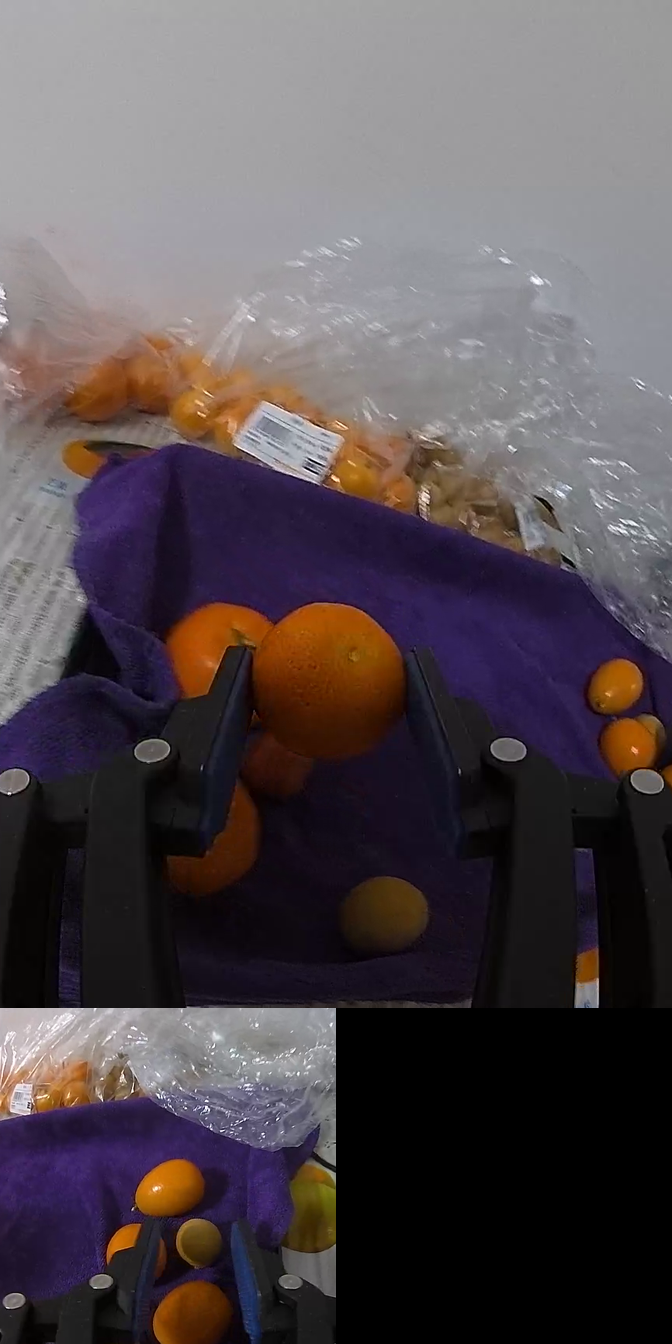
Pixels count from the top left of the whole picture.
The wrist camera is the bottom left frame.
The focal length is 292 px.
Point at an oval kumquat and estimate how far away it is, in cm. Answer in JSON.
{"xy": [170, 1188], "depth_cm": 15.8}
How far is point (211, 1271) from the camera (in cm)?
14.1
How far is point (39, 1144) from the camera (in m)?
0.243
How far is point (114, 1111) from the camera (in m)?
0.220
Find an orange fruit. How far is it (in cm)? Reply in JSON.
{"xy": [192, 1318], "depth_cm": 10.5}
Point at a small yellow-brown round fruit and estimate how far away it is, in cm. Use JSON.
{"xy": [199, 1241], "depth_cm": 14.1}
